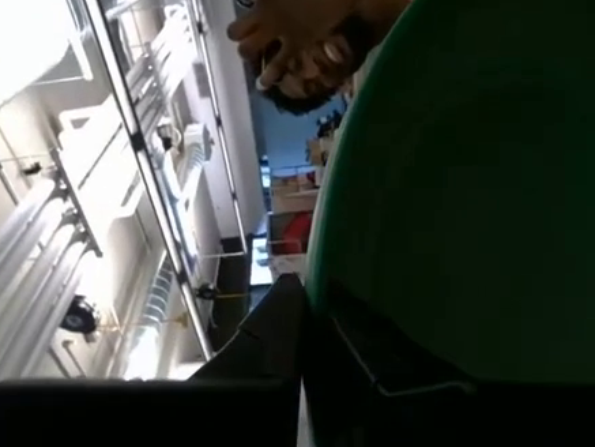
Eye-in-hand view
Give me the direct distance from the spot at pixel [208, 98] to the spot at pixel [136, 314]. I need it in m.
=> around 2.17 m
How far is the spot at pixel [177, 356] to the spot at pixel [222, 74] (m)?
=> around 2.68 m
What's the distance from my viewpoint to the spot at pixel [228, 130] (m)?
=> around 4.36 m
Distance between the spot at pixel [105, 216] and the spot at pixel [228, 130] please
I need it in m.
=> around 1.75 m
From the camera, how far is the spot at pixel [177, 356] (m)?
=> around 3.87 m
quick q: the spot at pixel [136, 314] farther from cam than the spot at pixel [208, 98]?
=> no
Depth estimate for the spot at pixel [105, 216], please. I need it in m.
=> around 2.99 m
